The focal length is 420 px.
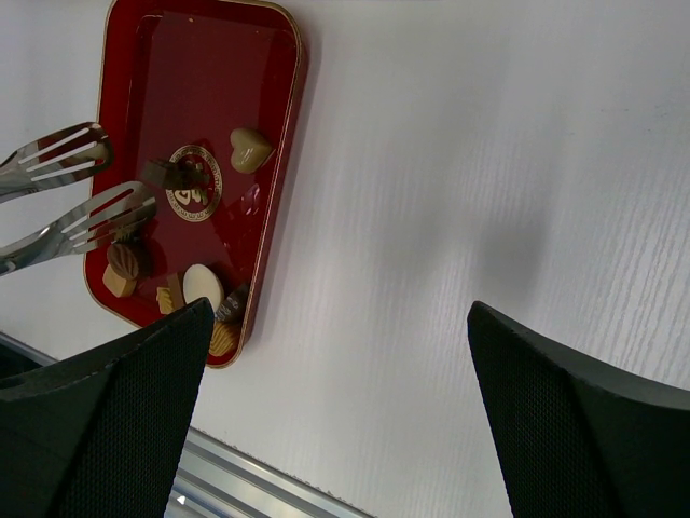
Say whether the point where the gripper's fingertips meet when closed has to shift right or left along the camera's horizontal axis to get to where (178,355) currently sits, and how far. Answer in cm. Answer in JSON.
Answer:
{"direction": "left", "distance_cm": 4.5}

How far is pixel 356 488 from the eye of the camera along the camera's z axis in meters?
0.287

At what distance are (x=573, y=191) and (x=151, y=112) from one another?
29.2cm

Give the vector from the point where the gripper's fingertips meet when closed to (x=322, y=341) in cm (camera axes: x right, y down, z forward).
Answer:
(-1.3, 3.7, 13.2)

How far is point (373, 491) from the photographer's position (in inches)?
11.07

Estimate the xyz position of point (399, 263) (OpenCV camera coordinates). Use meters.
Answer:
(0.031, 0.003, 0.251)

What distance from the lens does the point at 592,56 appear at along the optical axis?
196mm

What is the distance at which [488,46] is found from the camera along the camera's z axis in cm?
21.4

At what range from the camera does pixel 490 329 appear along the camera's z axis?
5.04 inches

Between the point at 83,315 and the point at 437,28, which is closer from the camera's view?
the point at 437,28

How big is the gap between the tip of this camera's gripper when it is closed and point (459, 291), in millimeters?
111

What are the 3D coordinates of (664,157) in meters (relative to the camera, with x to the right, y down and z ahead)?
(0.144, -0.046, 0.190)

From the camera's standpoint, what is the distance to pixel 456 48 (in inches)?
8.69

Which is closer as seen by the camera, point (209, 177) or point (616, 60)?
point (616, 60)

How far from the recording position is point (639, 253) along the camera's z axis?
19.9 cm

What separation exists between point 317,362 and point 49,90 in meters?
0.333

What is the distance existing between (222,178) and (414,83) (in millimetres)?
145

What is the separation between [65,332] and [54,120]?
198mm

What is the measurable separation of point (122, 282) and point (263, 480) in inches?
7.56

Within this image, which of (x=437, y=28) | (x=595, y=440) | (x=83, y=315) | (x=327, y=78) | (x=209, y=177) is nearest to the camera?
(x=595, y=440)

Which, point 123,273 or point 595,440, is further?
point 123,273

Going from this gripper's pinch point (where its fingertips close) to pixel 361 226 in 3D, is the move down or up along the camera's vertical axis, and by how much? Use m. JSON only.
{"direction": "up", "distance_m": 0.038}

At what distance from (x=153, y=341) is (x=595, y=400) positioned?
9.6 centimetres

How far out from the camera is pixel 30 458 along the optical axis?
0.064 m

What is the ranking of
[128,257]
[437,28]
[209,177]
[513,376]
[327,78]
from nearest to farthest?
[513,376] → [437,28] → [327,78] → [209,177] → [128,257]

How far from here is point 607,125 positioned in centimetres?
19.7

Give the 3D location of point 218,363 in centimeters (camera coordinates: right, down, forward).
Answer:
(-9.0, 7.4, 29.7)
